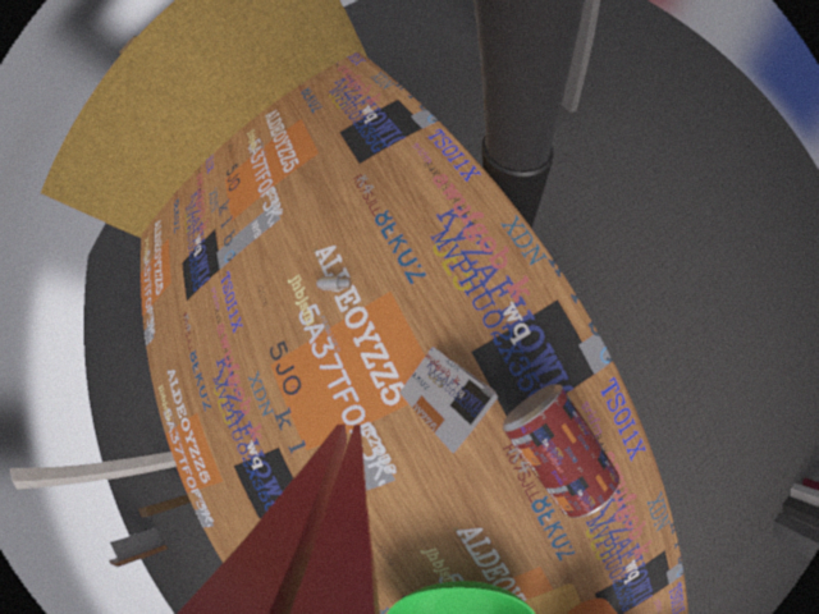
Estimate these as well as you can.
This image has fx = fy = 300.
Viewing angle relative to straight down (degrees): 17°
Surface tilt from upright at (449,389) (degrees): 54°
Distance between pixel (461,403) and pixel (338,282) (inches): 7.4 in
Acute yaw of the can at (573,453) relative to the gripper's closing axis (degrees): 55°
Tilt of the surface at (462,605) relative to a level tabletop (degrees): 0°
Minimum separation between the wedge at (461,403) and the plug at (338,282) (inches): 4.5 in
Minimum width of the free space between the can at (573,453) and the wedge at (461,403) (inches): 0.9 in
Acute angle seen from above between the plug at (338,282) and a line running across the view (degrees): 3°
